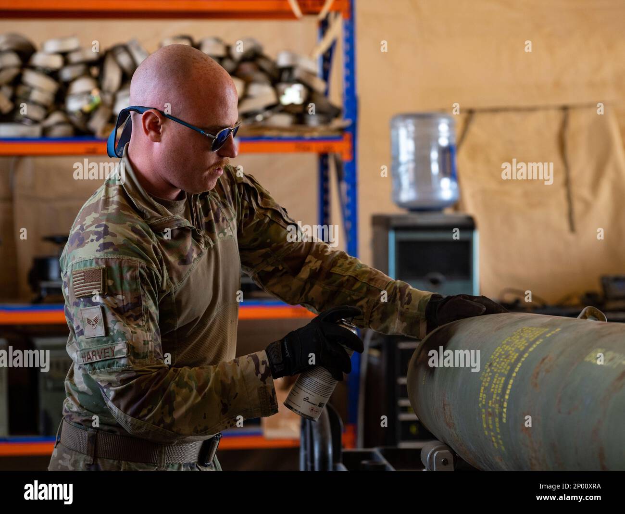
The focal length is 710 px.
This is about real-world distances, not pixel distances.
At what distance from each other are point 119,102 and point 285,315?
1286mm

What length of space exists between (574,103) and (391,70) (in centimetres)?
117

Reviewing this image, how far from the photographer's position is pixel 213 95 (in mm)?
1477

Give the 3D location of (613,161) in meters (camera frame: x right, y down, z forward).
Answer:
(1.87, -0.59, 4.43)

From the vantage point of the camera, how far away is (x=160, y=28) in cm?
436

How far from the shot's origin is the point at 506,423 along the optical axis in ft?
3.81

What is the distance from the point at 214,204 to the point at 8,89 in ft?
7.52

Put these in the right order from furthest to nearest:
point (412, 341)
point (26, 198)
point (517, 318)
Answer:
point (26, 198), point (412, 341), point (517, 318)

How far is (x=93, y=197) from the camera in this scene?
152 cm

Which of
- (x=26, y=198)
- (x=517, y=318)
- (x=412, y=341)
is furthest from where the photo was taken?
(x=26, y=198)

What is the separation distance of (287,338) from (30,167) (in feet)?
11.2

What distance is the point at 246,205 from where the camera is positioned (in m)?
1.80

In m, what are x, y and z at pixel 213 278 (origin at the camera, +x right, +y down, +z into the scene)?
(-0.23, 0.05, 1.63)

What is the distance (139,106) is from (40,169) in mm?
3063

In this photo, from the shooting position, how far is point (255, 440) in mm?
3428

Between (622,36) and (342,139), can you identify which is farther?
(622,36)

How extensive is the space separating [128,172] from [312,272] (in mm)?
516

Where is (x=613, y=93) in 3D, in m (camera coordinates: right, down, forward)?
(1.89, -1.03, 4.49)

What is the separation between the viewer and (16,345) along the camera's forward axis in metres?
4.09

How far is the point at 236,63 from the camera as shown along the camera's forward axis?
3.62 m

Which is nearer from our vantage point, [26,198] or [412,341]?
[412,341]

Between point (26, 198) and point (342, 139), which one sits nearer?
point (342, 139)

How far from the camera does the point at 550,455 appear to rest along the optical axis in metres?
1.06
